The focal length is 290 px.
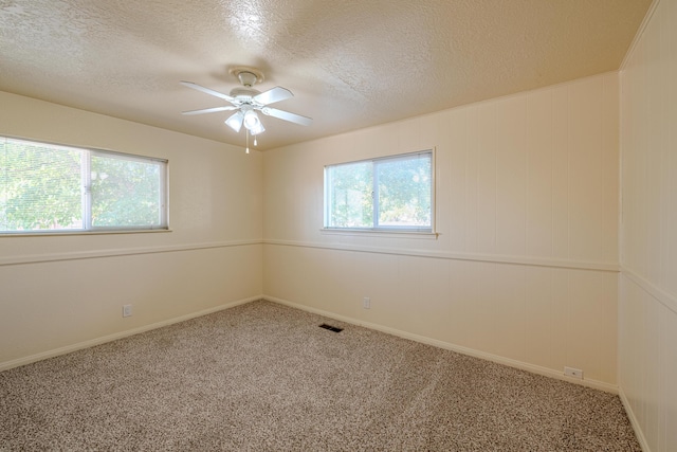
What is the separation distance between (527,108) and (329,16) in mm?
1841

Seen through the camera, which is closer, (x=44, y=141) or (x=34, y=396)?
(x=34, y=396)

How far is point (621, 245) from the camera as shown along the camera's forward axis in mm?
2020

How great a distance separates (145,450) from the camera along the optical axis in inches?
62.0

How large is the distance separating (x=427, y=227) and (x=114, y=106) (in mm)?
3255

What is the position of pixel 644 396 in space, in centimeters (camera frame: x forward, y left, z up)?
(158, -168, -93)

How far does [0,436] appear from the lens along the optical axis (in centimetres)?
166

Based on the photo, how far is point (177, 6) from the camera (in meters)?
1.44

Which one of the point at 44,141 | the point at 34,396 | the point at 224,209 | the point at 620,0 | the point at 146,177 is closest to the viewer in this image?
the point at 620,0

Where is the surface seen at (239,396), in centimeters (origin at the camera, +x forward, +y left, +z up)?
(207, 71, -123)

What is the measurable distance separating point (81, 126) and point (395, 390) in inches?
146

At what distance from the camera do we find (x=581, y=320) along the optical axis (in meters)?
2.19

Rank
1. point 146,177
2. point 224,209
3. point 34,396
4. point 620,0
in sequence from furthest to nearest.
1. point 224,209
2. point 146,177
3. point 34,396
4. point 620,0

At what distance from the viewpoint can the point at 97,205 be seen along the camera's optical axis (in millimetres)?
2957

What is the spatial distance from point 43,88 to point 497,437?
13.5 feet

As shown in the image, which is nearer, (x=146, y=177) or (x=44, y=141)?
(x=44, y=141)

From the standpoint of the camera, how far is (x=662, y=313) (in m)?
1.36

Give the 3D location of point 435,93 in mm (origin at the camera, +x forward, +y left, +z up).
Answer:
(2443, -823, 1124)

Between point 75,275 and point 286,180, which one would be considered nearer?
point 75,275

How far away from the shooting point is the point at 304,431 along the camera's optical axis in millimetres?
1719

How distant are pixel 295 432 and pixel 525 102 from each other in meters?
2.97

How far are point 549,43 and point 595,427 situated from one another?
2340 millimetres

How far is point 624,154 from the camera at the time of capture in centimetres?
195
